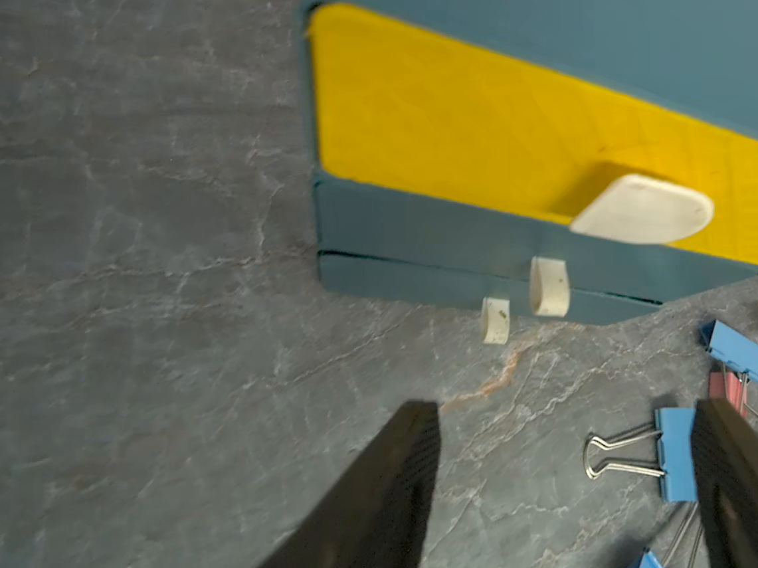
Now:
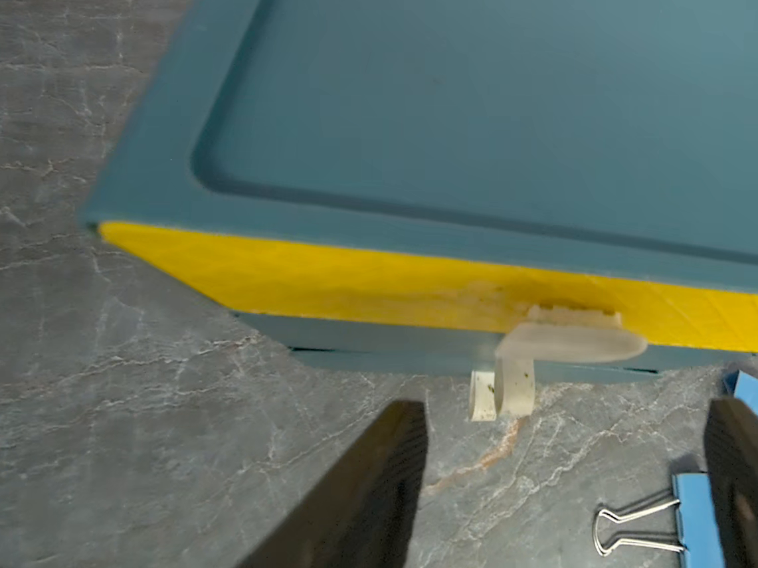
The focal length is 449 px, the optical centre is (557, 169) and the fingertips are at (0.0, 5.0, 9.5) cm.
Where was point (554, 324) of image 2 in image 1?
[649, 184]
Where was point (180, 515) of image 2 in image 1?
[183, 424]
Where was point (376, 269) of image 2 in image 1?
[514, 106]
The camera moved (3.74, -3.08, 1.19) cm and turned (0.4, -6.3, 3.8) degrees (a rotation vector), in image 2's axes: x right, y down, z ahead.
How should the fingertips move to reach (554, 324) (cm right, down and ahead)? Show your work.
Same point in image 1: (649, 184)
Lens distortion: small
Corrected for the turn = (649, 184) rotated by (-0.4, 6.3, -3.8) degrees = (703, 180)
Shift in x = 703 - 554 = 149 px
Pixels from centre = 703 - 557 = 146 px
Depth = (focal length * move right - pixels from centre * move ahead) / shift = (449 * 3.74 - 146 * 1.19) / 149 = (1679.26 - 173.74) / 149 = 1505.52 / 149 = 10.1 cm
Right of the camera ~ -0.1 cm
Down from the camera ~ 3.3 cm
From the fingertips = (right, down, depth) - fingertips = (-0.1, 3.3, 10.1) - (0.0, 5.0, 9.5) = (-0.1, -1.7, 0.6) cm
Would closing now pinch that exact spot? maybe
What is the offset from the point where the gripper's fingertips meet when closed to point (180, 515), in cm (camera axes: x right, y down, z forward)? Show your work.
Same point in image 1: (183, 424)
Lens distortion: small
Corrected for the turn = (183, 424) rotated by (-0.4, 6.3, -3.8) degrees = (275, 429)
Shift in x = 275 - 180 = 95 px
Pixels from centre = 275 - 557 = -282 px
Depth = (focal length * move right - pixels from centre * move ahead) / shift = (449 * 3.74 - (-282) * 1.19) / 95 = (1679.26 - (-335.58)) / 95 = 2014.84 / 95 = 21.2 cm
Right of the camera ~ -17.9 cm
Down from the camera ~ 15.4 cm
From the fingertips = (right, down, depth) - fingertips = (-17.9, 15.4, 21.2) - (0.0, 5.0, 9.5) = (-17.9, 10.4, 11.7) cm
Would closing now pinch that exact spot? no
